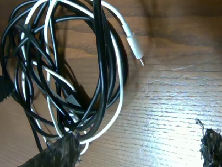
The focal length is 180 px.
Which is more close to camera, the white plug seen at x=135, y=47 or point x=52, y=77? Reply in plain English.
Out of the white plug seen at x=135, y=47 and point x=52, y=77, closest to the camera is the white plug seen at x=135, y=47.
Depth reading at point x=28, y=141? Reply in plain English.
The scene depth at point x=28, y=141 is 28.4cm.
Find the distance between point x=161, y=88 and the camera. Reply in plain English.
Looking through the camera, point x=161, y=88 is about 14.7cm away.
Now find how far point x=52, y=77 is from the white plug seen at x=135, y=47. Reply in plain English.
The white plug seen at x=135, y=47 and point x=52, y=77 are 10.9cm apart.
Let me know the depth of point x=138, y=140. Reply in plain English.
From where the picture was taken, point x=138, y=140 is about 17.2cm away.
Compute the norm of the vector from point x=46, y=48 to point x=161, y=88. Reply in plain English.
The distance from point x=46, y=48 to point x=161, y=88 is 12.6cm.
Is point x=191, y=97 in front of point x=134, y=139, as seen from the camera? Return a boolean.
True
